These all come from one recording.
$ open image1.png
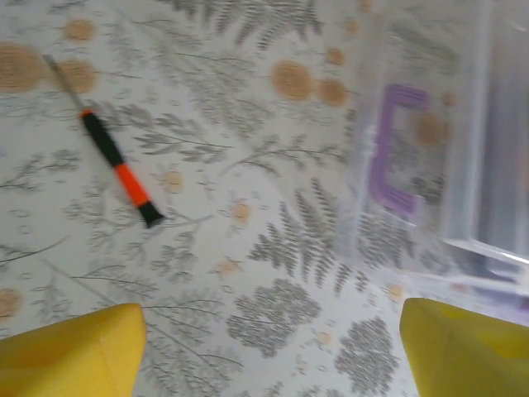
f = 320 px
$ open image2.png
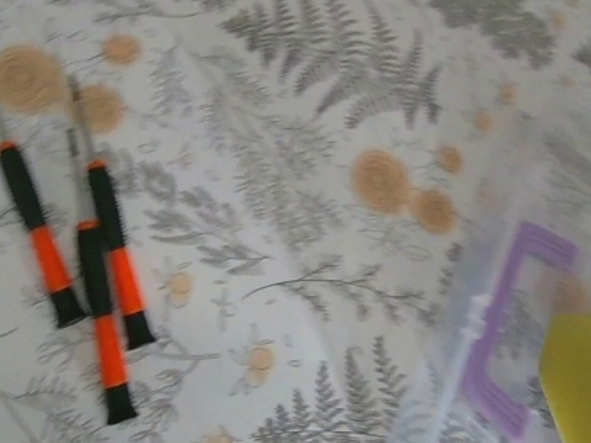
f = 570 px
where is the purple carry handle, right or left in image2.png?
Right.
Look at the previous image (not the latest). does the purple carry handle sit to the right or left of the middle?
Right.
